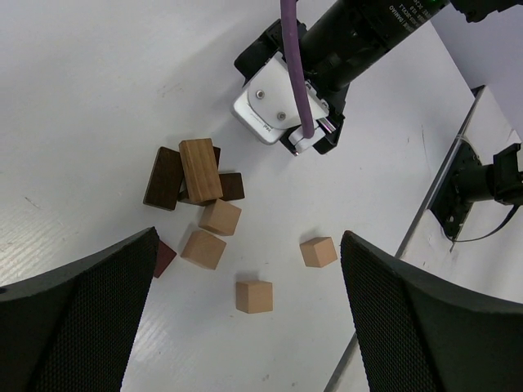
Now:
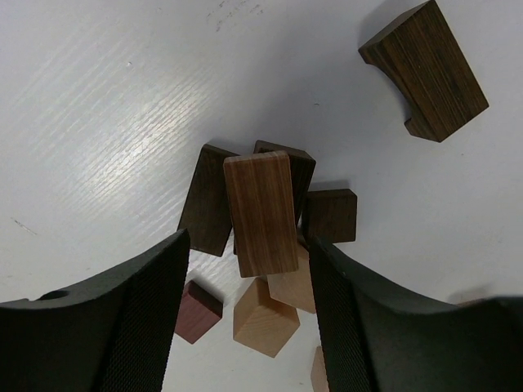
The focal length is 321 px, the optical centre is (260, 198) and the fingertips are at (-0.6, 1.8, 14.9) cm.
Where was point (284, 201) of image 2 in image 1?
[211, 159]
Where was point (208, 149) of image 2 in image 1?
[164, 147]
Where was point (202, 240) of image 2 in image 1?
[163, 198]
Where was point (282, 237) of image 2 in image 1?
[213, 177]
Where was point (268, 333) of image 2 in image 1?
[210, 250]
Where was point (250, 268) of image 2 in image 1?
[199, 194]
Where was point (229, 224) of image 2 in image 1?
[178, 187]
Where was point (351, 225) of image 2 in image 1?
[241, 188]
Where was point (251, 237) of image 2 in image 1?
[197, 177]
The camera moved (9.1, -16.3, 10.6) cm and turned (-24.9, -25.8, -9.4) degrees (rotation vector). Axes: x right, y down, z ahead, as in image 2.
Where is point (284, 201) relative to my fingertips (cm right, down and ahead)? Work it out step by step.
Same point in image 1: (211, 159)
Lens distortion: small
Without the rotation = (211, 159) rotated by (24.9, 25.8, 9.4) degrees = (388, -5)
Shift in y = -5 - 201 = -206 px
Pixels from centre = -5 - 198 = -203 px
Depth = (focal length * move down - pixels from centre * move ahead) / shift = (321 * (-16.3) - (-203) * 10.6) / (-206) = (-5232.3 - (-2151.8)) / (-206) = -3080.5 / (-206) = 15.0 cm
Right of the camera = (x - centre x) * depth / focal length = (284 - 260) * 15.0 / 321 = 1.1 cm
Down from the camera = (y - centre y) * depth / focal length = (201 - 198) * 15.0 / 321 = 0.1 cm
From the fingertips = (right, down, depth) - fingertips = (1.1, 0.1, 15.0) - (-0.6, 1.8, 14.9) = (1.7, -1.7, 0.1) cm
Between the fingers? maybe
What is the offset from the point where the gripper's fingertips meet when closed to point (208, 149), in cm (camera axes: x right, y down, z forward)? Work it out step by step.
Same point in image 1: (164, 147)
Lens distortion: small
Without the rotation = (164, 147) rotated by (24.9, 25.8, 9.4) degrees = (334, -22)
Shift in y = -22 - 149 = -171 px
Pixels from centre = -22 - 198 = -220 px
Depth = (focal length * move down - pixels from centre * move ahead) / shift = (321 * (-16.3) - (-220) * 10.6) / (-171) = (-5232.3 - (-2332)) / (-171) = -2900.3 / (-171) = 17.0 cm
Right of the camera = (x - centre x) * depth / focal length = (208 - 260) * 17.0 / 321 = -2.8 cm
Down from the camera = (y - centre y) * depth / focal length = (149 - 198) * 17.0 / 321 = -2.6 cm
From the fingertips = (right, down, depth) - fingertips = (-2.8, -2.6, 17.0) - (-0.6, 1.8, 14.9) = (-2.2, -4.4, 2.1) cm
Between the fingers? no
